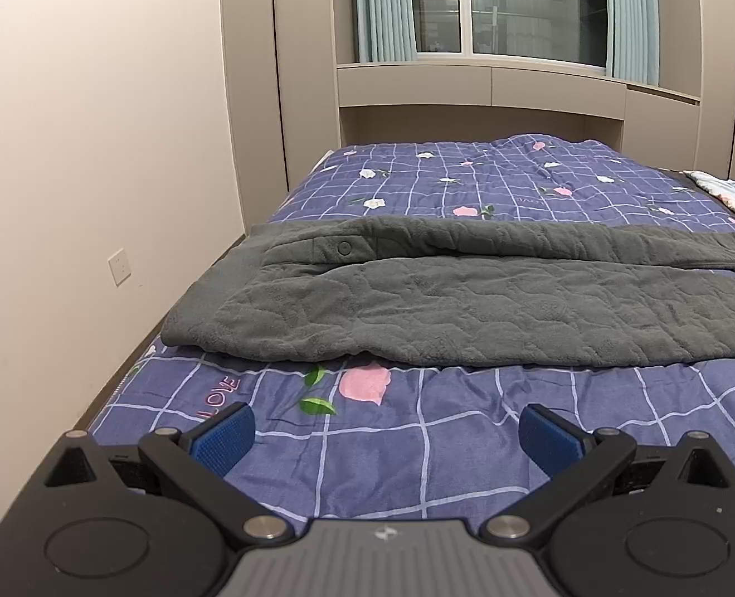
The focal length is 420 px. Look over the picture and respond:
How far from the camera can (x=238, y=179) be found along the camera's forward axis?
1973mm

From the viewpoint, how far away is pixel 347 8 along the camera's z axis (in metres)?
1.796

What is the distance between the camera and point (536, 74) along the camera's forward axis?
61.51 inches

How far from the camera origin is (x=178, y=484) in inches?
2.79

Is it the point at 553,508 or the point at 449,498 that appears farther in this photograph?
the point at 449,498

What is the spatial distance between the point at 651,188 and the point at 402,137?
1391mm

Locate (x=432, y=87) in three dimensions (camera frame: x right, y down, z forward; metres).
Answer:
(0.280, -0.949, 1.670)

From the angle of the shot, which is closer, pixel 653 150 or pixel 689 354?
pixel 689 354

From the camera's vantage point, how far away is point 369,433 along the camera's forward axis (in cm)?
26.9

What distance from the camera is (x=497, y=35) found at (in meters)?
2.096

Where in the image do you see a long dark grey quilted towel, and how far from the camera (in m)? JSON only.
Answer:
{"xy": [495, 300], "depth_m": 0.395}

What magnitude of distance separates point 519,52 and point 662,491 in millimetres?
2753

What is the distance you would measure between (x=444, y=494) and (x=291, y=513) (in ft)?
0.293

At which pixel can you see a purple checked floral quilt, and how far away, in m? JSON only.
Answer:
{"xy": [439, 438], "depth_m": 0.249}

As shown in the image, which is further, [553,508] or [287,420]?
[287,420]

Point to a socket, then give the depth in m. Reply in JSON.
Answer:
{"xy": [119, 266], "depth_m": 1.169}

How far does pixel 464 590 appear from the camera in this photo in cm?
4.4

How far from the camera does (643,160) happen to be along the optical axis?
5.396ft

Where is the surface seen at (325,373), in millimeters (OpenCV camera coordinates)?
(-35, 61, 336)

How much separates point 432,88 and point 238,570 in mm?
1920
